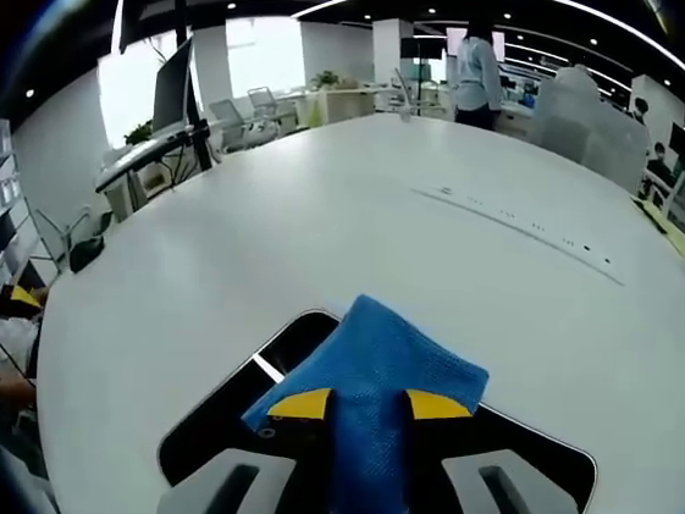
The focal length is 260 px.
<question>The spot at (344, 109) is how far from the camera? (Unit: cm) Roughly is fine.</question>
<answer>388 cm</answer>
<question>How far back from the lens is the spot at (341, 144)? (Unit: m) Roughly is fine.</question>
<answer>0.53 m</answer>
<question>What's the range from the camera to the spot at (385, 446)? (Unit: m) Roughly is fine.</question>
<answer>0.09 m</answer>
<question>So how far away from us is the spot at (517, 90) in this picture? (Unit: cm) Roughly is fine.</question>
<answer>374 cm</answer>
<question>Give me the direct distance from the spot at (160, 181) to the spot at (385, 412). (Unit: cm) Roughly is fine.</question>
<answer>469 cm</answer>
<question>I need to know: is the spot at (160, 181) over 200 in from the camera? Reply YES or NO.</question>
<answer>NO</answer>
